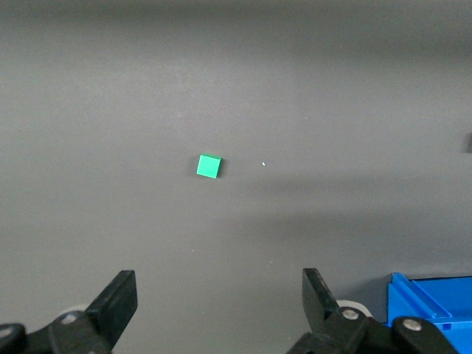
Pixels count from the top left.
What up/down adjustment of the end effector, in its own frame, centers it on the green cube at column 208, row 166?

You'd move 5.6 centimeters up.

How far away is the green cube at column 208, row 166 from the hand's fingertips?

36.0 centimeters from the fingertips.

